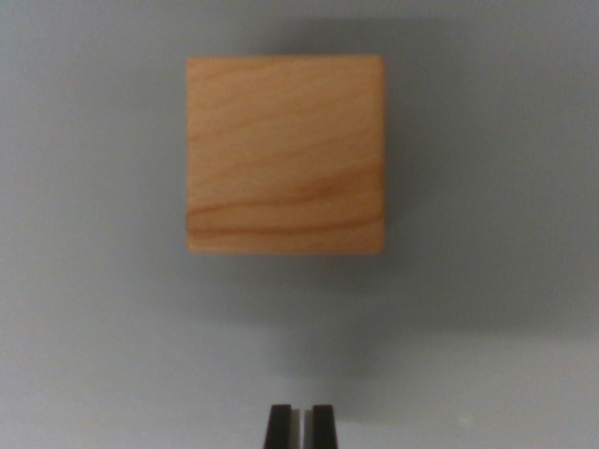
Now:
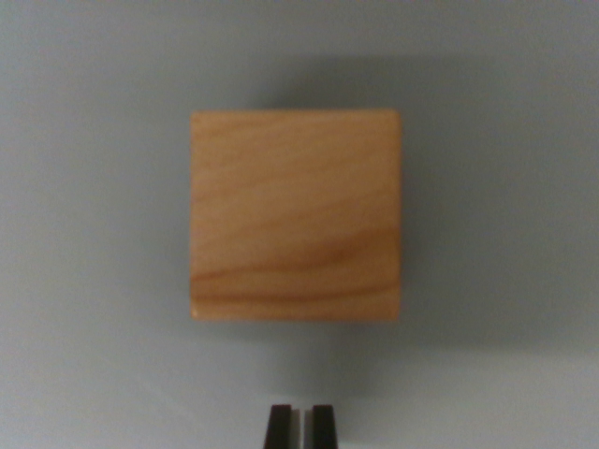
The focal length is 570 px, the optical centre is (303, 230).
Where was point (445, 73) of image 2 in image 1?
[429, 35]
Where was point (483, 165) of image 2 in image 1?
[466, 122]
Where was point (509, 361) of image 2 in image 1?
[491, 309]
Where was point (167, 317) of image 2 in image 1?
[165, 269]
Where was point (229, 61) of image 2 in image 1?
[224, 24]
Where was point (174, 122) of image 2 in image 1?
[172, 82]
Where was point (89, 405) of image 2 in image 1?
[90, 353]
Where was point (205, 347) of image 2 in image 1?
[201, 297]
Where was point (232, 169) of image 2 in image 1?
[226, 110]
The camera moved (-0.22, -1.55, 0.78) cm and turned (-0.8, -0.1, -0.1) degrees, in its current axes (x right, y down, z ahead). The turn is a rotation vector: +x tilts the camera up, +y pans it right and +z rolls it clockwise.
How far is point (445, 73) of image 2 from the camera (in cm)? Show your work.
In image 1: (429, 35)
Lens distortion: small
Without the rotation = (429, 35) rotated by (0.8, 0.1, 0.1) degrees = (431, 26)
Shift in y = 26 - 73 = -47 px
Pixels from centre = 26 - 230 = -204 px
Depth = (focal length * move down - pixels from centre * move ahead) / shift = (570 * (-1.55) - (-204) * 0.78) / (-47) = (-883.5 - (-159.12)) / (-47) = -724.38 / (-47) = 15.4 cm
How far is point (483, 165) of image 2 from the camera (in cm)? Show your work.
In image 1: (466, 122)
Lens distortion: small
Without the rotation = (466, 122) rotated by (0.8, 0.1, 0.1) degrees = (468, 114)
Shift in y = 114 - 165 = -51 px
Pixels from centre = 114 - 230 = -116 px
Depth = (focal length * move down - pixels from centre * move ahead) / shift = (570 * (-1.55) - (-116) * 0.78) / (-51) = (-883.5 - (-90.48)) / (-51) = -793.02 / (-51) = 15.5 cm
